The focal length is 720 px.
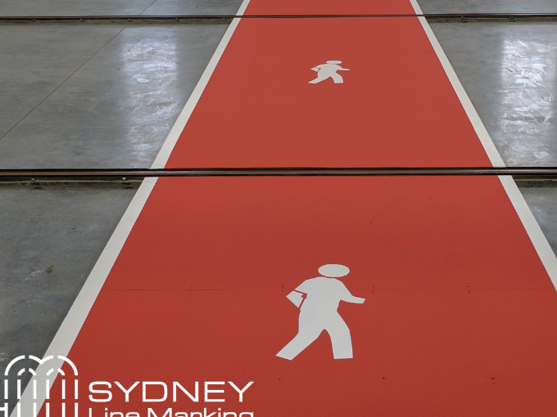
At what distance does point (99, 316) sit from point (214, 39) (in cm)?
548

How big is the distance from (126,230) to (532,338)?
8.08 feet

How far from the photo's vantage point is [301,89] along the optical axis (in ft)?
22.0

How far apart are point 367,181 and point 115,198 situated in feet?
5.65

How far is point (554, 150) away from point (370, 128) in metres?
1.44

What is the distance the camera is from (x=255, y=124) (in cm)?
592

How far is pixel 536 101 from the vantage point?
6370mm

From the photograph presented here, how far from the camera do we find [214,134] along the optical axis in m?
5.79

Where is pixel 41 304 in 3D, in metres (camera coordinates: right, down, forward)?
(-1.22, 0.49, 3.81)

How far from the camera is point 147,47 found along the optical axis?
8.35 meters

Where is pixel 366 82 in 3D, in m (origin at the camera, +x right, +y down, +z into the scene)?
(0.85, -1.21, 6.83)

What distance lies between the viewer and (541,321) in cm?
348

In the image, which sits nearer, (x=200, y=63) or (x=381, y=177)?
(x=381, y=177)

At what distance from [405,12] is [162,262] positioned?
6.50 meters

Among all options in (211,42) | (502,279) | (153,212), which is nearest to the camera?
(502,279)

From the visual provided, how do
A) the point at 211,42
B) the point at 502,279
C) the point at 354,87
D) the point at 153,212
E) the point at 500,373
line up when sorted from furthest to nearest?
the point at 211,42 → the point at 354,87 → the point at 153,212 → the point at 502,279 → the point at 500,373

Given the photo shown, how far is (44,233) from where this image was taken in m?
4.50

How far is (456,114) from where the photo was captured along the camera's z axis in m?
6.07

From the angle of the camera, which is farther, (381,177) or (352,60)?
(352,60)

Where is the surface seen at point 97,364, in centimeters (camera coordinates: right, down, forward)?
(-81, 70, 332)

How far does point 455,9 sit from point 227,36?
3.28m

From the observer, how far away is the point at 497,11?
9.49m
